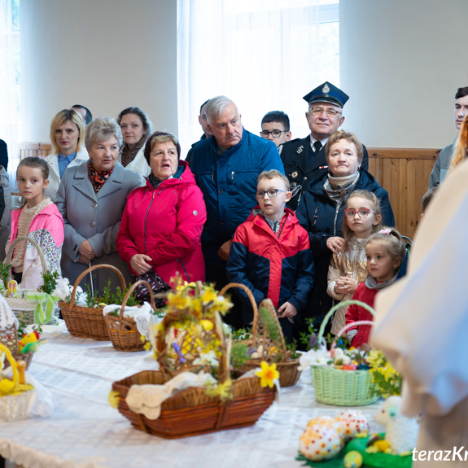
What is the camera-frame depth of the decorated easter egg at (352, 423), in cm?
173.1
